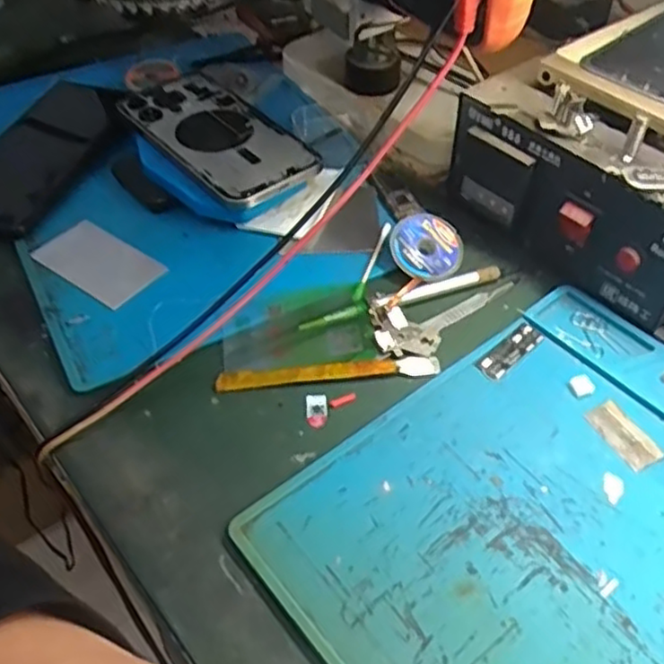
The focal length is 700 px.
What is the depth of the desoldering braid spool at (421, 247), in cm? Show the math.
Edges: (389, 247), (463, 247)
Actual span across the line of sight ~ 4.6 cm
Span in the image = 463 - 389 = 74 px
Distance = focal length * actual span / span in the image = 700 * 4.6 / 74 = 43.5 cm
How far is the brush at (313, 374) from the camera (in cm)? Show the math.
Edges: (214, 382), (439, 364)
Actual span across the line of sight ~ 12.3 cm
Span in the image = sqrt((439 - 214)**2 + (382 - 364)**2) = 226 px
Distance = focal length * actual span / span in the image = 700 * 12.3 / 226 = 38.1 cm
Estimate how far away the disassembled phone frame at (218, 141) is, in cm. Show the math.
Edges: (117, 101), (321, 165)
Actual span across the line of sight ~ 15.1 cm
Span in the image = sqrt((321 - 117)**2 + (165 - 101)**2) = 214 px
Distance = focal length * actual span / span in the image = 700 * 15.1 / 214 = 49.4 cm
